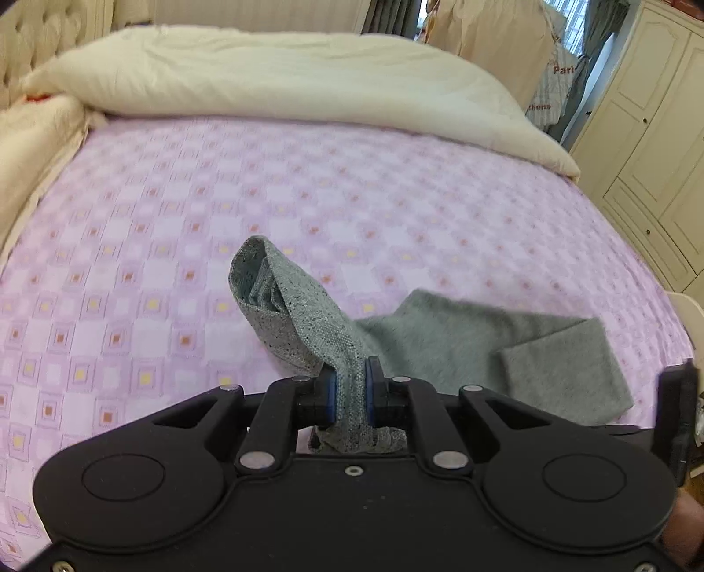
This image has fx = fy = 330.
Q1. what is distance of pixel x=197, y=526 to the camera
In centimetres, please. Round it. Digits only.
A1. 4

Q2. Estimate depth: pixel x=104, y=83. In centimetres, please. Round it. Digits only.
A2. 45

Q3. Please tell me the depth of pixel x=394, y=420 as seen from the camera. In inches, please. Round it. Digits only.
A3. 4

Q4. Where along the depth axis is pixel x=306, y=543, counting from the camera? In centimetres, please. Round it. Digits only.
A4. 4

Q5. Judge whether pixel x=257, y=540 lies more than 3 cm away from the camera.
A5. yep

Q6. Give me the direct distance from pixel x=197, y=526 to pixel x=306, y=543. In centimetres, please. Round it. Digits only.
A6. 2

